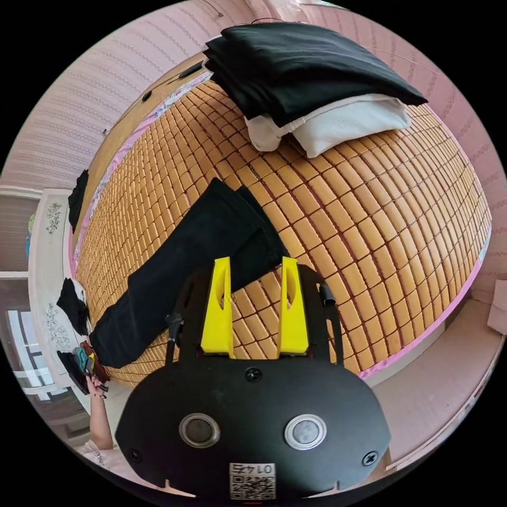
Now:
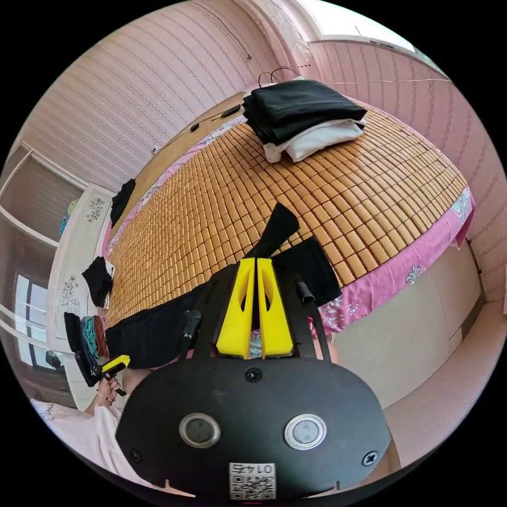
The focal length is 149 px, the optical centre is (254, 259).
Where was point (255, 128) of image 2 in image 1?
[228, 86]
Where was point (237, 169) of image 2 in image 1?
[200, 160]
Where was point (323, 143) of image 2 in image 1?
[364, 130]
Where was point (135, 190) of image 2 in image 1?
[88, 186]
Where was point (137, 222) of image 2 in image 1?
[91, 234]
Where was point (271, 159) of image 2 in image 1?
[262, 146]
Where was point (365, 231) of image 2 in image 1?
[402, 307]
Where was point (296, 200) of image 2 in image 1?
[314, 245]
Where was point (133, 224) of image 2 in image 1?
[89, 235]
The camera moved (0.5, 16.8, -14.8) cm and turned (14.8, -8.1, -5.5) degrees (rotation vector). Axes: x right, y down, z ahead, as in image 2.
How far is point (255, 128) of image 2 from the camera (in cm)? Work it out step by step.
Same point in image 1: (228, 86)
Lens distortion: too large to triangulate
Depth ~ 32.2 cm
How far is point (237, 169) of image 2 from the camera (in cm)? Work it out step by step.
Same point in image 1: (200, 160)
Lens distortion: too large to triangulate
Depth ~ 43.7 cm
